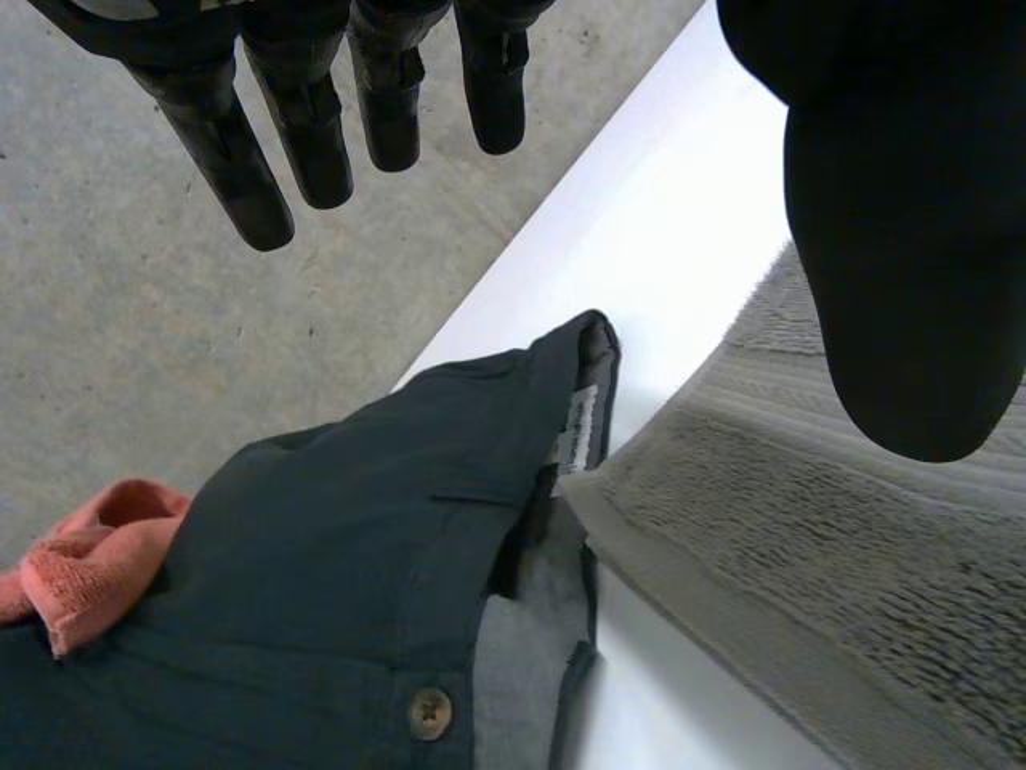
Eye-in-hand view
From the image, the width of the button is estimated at 1.6cm.
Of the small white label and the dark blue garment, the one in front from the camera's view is the dark blue garment.
